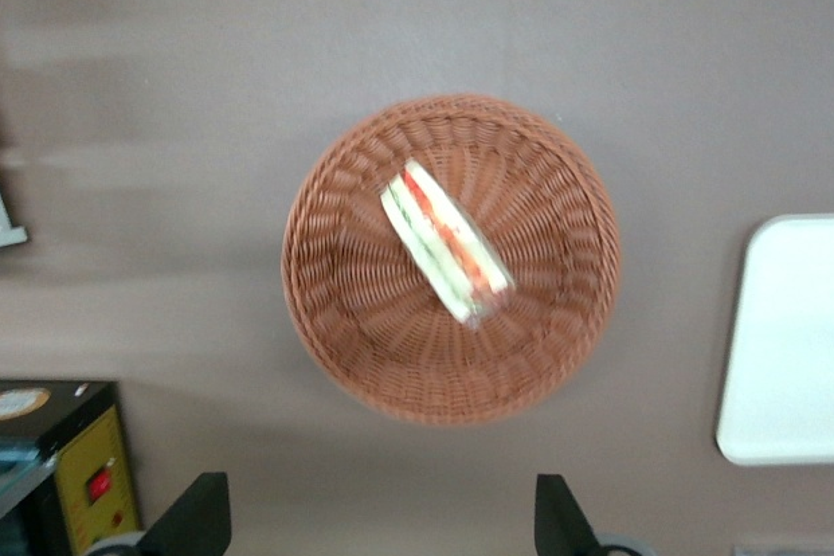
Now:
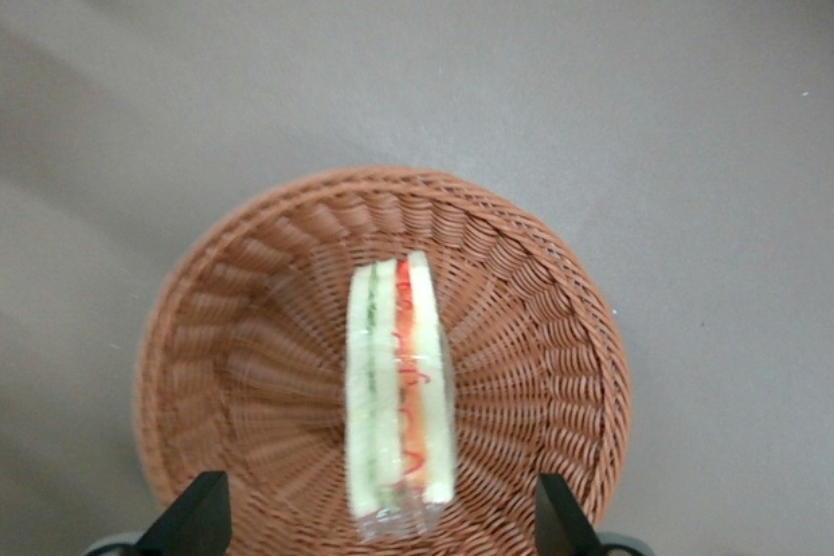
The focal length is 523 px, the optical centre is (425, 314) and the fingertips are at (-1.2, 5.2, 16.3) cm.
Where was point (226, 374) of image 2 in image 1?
[347, 308]
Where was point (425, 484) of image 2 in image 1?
[488, 282]
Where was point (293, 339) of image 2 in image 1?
[370, 263]
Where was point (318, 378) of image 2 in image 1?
[400, 277]
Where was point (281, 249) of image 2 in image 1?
[330, 213]
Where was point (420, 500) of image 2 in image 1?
[491, 293]
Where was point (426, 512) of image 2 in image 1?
[498, 297]
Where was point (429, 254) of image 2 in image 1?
[417, 159]
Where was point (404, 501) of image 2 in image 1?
[482, 298]
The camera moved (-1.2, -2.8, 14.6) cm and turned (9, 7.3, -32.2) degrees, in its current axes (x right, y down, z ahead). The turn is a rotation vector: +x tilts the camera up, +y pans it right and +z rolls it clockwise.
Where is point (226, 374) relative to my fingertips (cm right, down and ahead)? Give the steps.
Match in image 1: (347, 308)
Lens distortion: small
Without the rotation = (347, 308) rotated by (-9, -7.3, 32.2) degrees = (273, 327)
Shift in x = 273 - 226 = 47 px
Pixels from centre = 273 - 425 = -152 px
Depth = (focal length * move right - pixels from centre * move ahead) / shift = (523 * (-1.2) - (-152) * 14.6) / 47 = (-627.6 - (-2219.2)) / 47 = 1591.6 / 47 = 33.9 cm
Right of the camera = (x - centre x) * depth / focal length = (226 - 425) * 33.9 / 523 = -12.9 cm
Down from the camera = (y - centre y) * depth / focal length = (374 - 314) * 33.9 / 523 = 3.9 cm
From the fingertips = (right, down, depth) - fingertips = (-12.9, 3.9, 33.9) - (-1.2, 5.2, 16.3) = (-11.7, -1.3, 17.6) cm
Between the fingers? no
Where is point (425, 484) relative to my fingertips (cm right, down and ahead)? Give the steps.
Match in image 1: (488, 282)
Lens distortion: small
Without the rotation = (488, 282) rotated by (-9, -7.3, 32.2) degrees = (409, 380)
Shift in y = 380 - 484 = -104 px
Pixels from centre = 380 - 314 = 66 px
Depth = (focal length * move down - pixels from centre * move ahead) / shift = (523 * (-2.8) - 66 * 14.6) / (-104) = (-1464.4 - 963.6) / (-104) = -2428 / (-104) = 23.3 cm
Right of the camera = (x - centre x) * depth / focal length = (425 - 425) * 23.3 / 523 = 0.0 cm
Down from the camera = (y - centre y) * depth / focal length = (484 - 314) * 23.3 / 523 = 7.6 cm
From the fingertips = (right, down, depth) - fingertips = (0.0, 7.6, 23.3) - (-1.2, 5.2, 16.3) = (1.2, 2.4, 7.0) cm
Between the fingers? no
